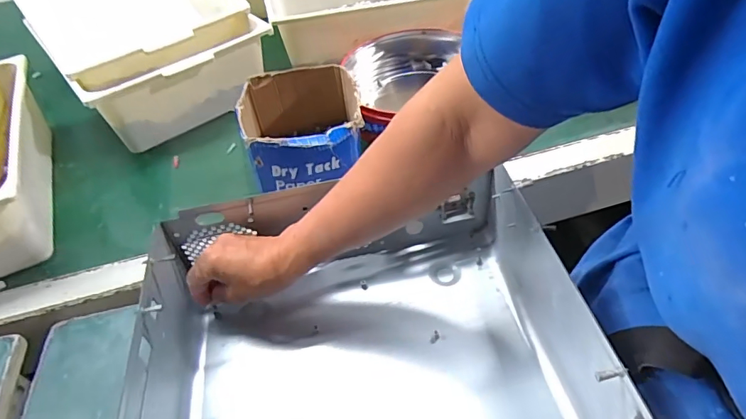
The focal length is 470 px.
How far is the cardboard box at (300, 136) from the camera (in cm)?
59.3
